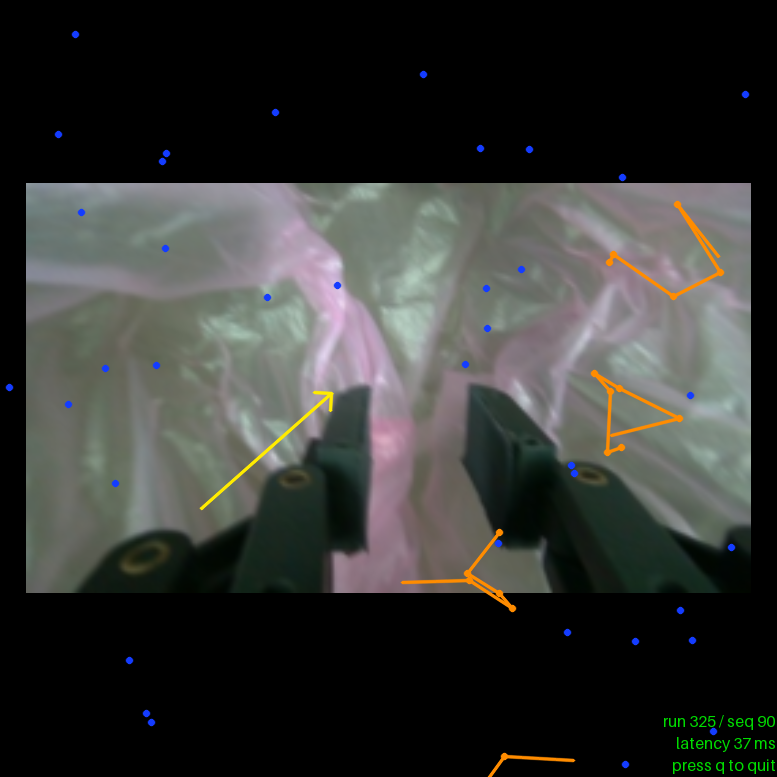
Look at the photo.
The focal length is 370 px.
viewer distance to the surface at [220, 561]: 6.4cm
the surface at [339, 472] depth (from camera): 7.7cm
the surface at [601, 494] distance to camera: 6.6cm
